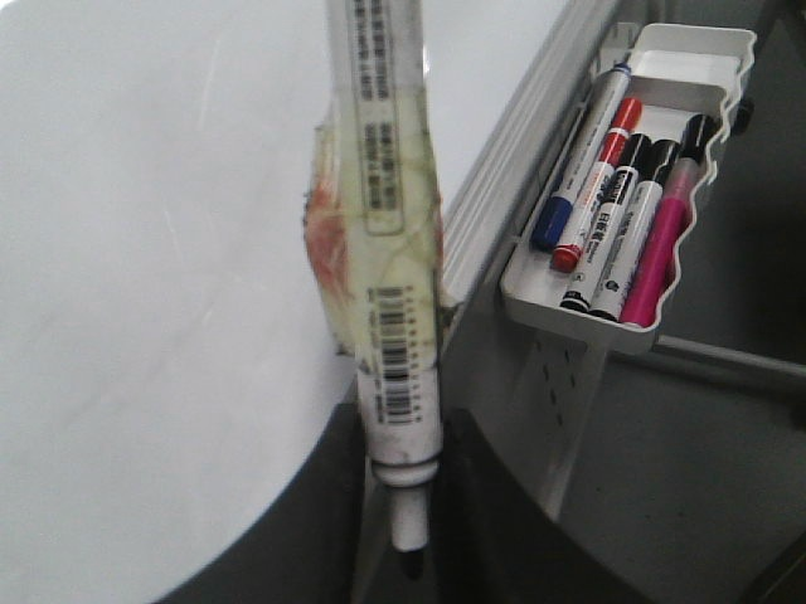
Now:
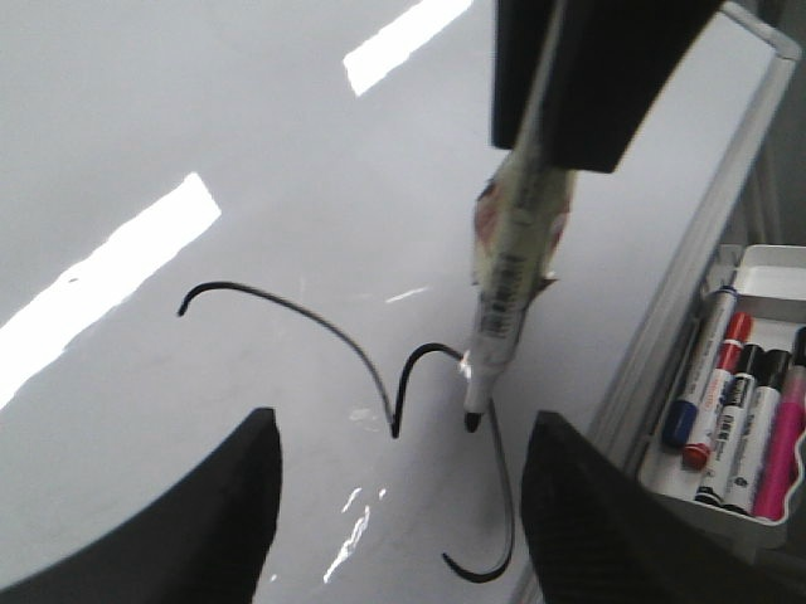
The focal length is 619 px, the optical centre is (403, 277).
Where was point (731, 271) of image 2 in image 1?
[624, 52]
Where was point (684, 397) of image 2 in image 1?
[559, 193]
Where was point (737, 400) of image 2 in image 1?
[616, 197]
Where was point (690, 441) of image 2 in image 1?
[561, 242]
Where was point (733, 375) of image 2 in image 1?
[615, 169]
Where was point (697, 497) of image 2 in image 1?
[563, 303]
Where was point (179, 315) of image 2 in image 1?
out of view
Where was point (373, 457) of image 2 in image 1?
[78, 268]
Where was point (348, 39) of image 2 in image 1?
out of view
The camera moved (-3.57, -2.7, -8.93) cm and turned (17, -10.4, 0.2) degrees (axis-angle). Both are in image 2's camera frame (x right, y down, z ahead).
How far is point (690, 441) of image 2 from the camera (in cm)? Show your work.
Match in image 1: (561, 242)
Lens distortion: small
Corrected for the turn = (561, 242) rotated by (-17, 10.4, -0.2) degrees = (696, 432)
Parallax in y = 432 − 441 = -9 px, too small to triangulate
Depth by eye ≈ 42.8 cm
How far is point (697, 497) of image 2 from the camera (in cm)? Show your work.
Match in image 1: (563, 303)
Lens distortion: small
Corrected for the turn = (563, 303) rotated by (-17, 10.4, -0.2) degrees = (706, 504)
Parallax in x = 706 − 697 = 9 px, too small to triangulate
Depth by eye ≈ 39.7 cm
